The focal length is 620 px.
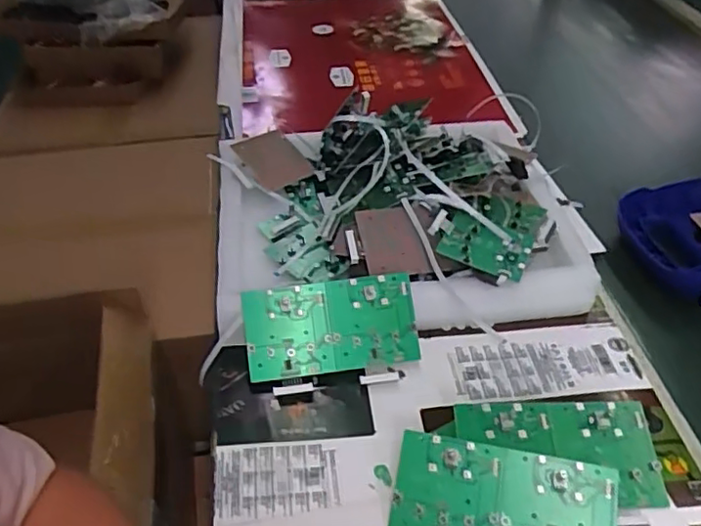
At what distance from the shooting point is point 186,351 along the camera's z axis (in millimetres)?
798

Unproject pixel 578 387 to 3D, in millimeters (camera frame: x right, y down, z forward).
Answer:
(194, 106, 541)

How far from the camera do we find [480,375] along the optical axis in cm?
55.3

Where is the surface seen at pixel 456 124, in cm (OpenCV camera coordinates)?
(12.8, -16.9, 76.6)

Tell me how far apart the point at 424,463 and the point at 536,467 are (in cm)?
7.8

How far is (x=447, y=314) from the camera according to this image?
0.570 metres

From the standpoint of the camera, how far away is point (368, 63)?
1011 mm

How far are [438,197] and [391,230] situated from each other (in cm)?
6.4

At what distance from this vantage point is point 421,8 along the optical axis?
1.139 meters

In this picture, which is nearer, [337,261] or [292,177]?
[337,261]

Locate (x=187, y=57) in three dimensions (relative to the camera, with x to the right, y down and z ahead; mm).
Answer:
(-321, -404, 1205)

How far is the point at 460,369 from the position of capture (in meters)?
0.559

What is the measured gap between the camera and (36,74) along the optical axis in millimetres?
1232

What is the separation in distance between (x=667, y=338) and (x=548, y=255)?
155 mm

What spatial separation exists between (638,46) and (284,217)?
85.7 cm

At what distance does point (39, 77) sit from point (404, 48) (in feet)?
2.449

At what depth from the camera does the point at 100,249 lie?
96.0 centimetres

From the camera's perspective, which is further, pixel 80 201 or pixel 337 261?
pixel 80 201

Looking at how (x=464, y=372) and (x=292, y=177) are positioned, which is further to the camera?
(x=292, y=177)

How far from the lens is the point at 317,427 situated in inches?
20.16

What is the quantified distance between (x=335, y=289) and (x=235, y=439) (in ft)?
0.504

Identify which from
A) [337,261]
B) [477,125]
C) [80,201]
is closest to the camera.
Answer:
[337,261]

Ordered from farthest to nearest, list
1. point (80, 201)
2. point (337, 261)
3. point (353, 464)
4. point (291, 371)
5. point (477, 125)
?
point (80, 201) → point (477, 125) → point (337, 261) → point (291, 371) → point (353, 464)
